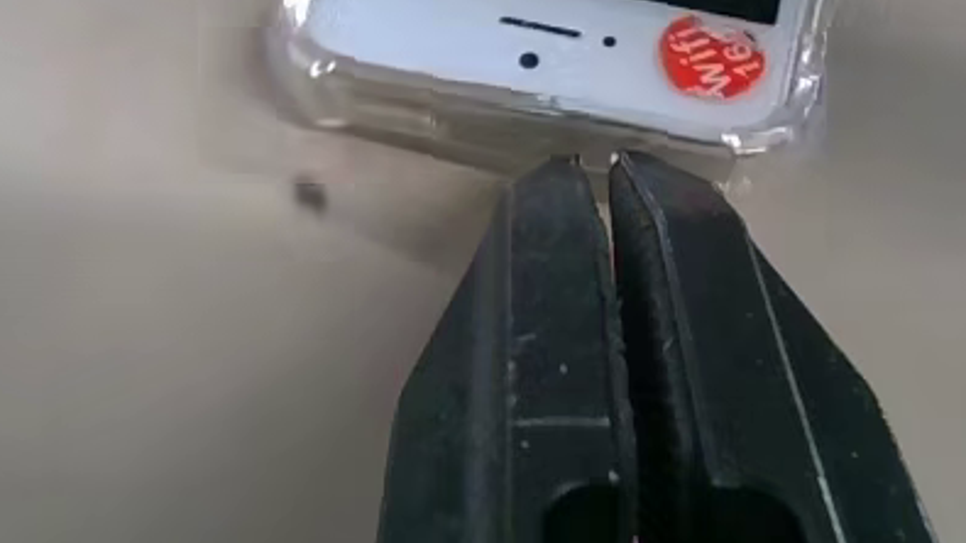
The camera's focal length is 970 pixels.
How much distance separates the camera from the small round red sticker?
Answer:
Roughly 4 inches
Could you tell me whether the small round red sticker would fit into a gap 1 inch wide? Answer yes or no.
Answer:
Yes
